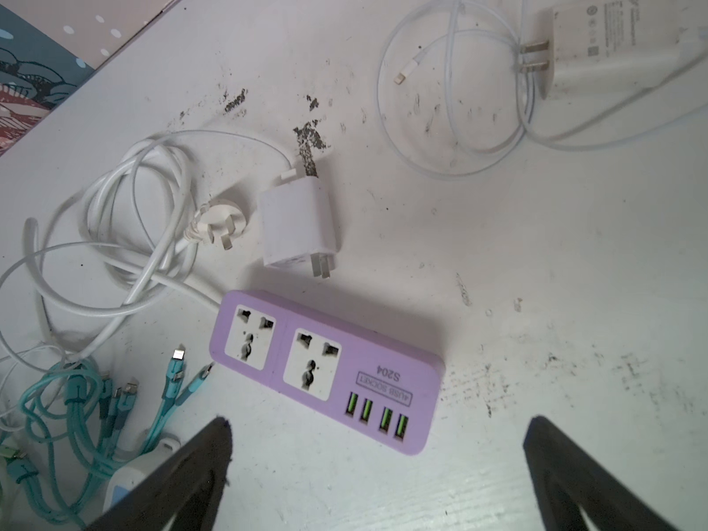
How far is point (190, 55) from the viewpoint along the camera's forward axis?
306mm

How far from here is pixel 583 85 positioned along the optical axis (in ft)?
0.53

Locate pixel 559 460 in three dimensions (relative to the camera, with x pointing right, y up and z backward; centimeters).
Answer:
(5.4, -4.7, -7.3)

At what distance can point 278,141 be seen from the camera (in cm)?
25.6

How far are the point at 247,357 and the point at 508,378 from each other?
170 millimetres

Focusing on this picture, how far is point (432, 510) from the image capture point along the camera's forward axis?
0.602 feet

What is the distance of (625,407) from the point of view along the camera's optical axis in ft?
0.50

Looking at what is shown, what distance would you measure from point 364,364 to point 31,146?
1.572ft

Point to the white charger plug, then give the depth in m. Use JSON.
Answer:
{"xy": [299, 227], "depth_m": 0.207}

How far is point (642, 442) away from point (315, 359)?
186mm

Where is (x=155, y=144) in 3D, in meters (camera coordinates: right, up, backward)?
(-0.183, 0.106, -0.293)

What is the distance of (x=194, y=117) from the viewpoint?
295 millimetres

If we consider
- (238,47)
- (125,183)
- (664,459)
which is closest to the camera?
(664,459)

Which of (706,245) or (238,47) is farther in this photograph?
(238,47)

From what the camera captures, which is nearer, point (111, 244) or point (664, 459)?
point (664, 459)

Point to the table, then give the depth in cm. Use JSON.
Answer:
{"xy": [600, 299], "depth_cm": 16.0}

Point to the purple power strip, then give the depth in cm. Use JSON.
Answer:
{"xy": [325, 368], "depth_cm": 18.6}

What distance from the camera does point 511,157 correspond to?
0.19 m

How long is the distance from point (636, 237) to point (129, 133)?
442 millimetres

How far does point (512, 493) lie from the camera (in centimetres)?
16.8
